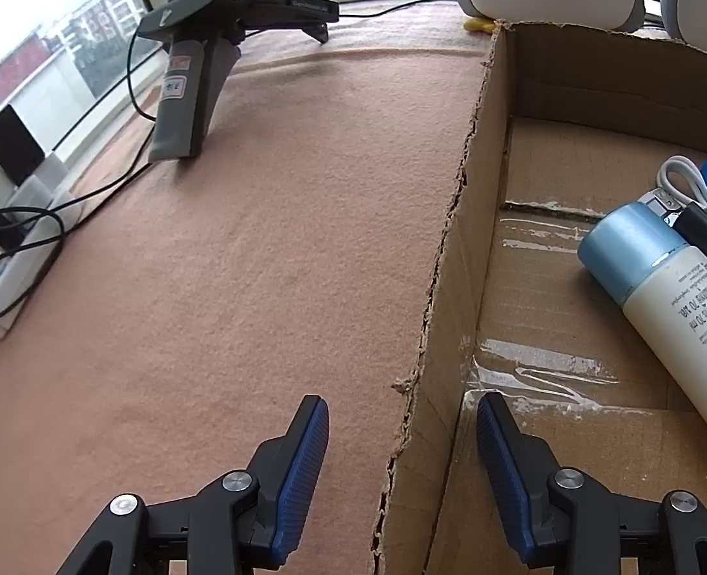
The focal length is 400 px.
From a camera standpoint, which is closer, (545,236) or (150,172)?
(545,236)

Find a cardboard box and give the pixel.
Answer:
[457,234]

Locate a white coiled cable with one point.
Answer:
(686,183)

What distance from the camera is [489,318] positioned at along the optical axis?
5.77 inches

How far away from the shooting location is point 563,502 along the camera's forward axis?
0.207 ft

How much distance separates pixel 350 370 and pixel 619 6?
1.120 ft

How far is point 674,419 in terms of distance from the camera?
0.337 feet

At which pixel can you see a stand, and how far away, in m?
[205,34], 0.257 m

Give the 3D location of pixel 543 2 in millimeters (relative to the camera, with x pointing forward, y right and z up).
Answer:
(229, 141, 231)

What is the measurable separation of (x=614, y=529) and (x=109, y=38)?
9.554 ft

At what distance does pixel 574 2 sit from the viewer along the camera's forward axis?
21.9 centimetres

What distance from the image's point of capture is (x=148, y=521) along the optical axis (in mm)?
67

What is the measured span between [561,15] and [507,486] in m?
0.333

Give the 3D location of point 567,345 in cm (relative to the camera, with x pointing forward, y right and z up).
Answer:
(13.1, 7.9, -2.1)

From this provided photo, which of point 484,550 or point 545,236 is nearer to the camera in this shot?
point 484,550

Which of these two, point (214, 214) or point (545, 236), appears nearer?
point (545, 236)

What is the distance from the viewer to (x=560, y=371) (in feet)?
0.415

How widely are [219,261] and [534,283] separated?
0.544ft

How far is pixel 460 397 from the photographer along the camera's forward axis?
0.129 metres

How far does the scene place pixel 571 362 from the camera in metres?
0.127
